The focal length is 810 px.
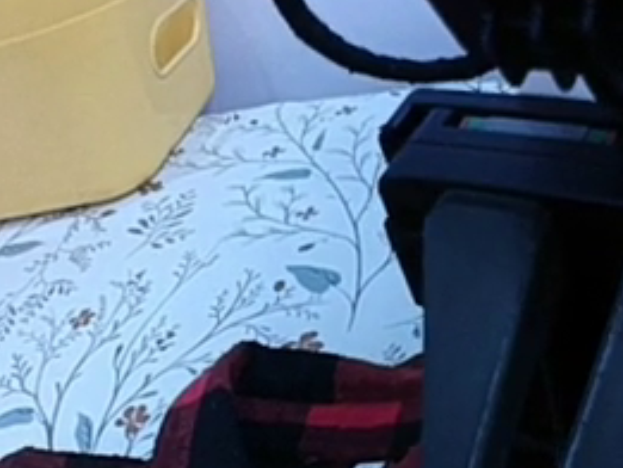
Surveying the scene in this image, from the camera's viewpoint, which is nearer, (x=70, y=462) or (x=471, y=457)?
(x=471, y=457)

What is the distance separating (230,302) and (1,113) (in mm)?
194

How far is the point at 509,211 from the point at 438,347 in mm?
25

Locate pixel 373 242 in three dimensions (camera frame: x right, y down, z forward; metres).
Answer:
(0.030, 0.004, 0.390)

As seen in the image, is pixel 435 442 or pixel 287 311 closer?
pixel 435 442

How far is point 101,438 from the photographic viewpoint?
0.317 m

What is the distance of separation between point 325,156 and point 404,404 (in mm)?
237

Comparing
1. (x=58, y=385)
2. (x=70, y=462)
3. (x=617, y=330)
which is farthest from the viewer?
(x=58, y=385)

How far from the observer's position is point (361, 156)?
1.546 ft

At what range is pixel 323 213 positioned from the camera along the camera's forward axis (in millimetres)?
425

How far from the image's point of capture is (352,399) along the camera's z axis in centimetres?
27.8

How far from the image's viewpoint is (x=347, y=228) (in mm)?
406

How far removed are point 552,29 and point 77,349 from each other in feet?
1.043

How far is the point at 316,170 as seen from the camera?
46.9 centimetres

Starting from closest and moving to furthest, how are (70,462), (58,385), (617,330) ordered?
(617,330), (70,462), (58,385)

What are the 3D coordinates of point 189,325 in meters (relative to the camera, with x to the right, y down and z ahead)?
(-0.056, 0.041, 0.368)

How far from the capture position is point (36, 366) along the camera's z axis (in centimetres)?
37.1

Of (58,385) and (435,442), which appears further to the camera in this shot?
(58,385)

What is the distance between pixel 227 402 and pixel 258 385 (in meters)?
0.018

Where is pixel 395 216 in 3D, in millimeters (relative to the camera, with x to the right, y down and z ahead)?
(15, -3, 147)

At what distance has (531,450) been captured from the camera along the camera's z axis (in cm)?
14.4

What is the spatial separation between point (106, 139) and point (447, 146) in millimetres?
360

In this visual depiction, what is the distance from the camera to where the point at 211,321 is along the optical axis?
366 millimetres
